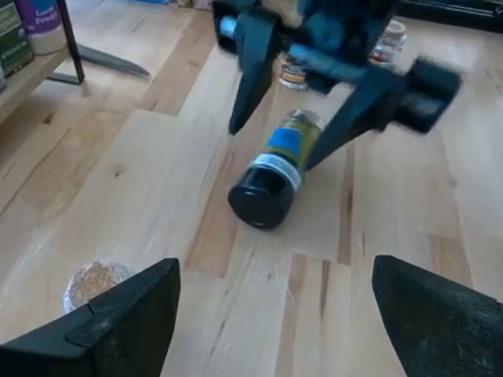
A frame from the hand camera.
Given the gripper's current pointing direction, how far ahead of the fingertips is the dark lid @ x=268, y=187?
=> 15.0 cm
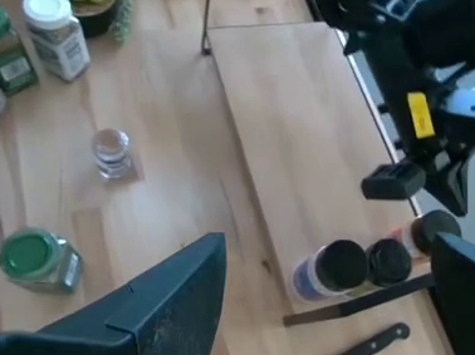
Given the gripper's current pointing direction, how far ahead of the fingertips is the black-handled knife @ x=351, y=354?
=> 27.7 cm
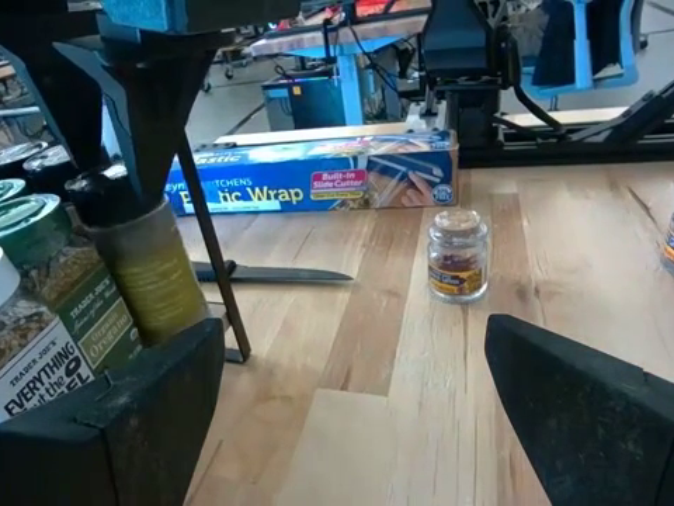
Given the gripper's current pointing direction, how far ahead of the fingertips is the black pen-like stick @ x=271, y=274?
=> 26.7 cm
